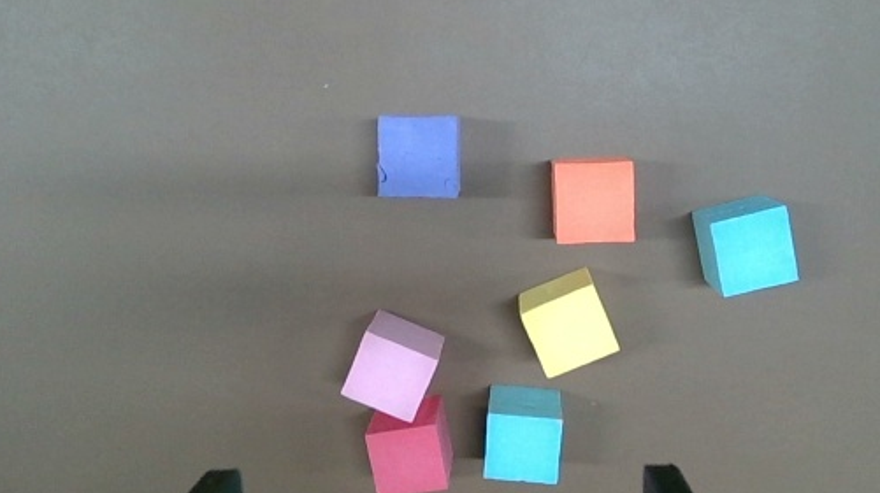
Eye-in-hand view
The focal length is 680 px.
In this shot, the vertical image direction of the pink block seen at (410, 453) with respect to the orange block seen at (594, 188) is down.
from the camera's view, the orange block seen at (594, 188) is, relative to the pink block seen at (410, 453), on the right.
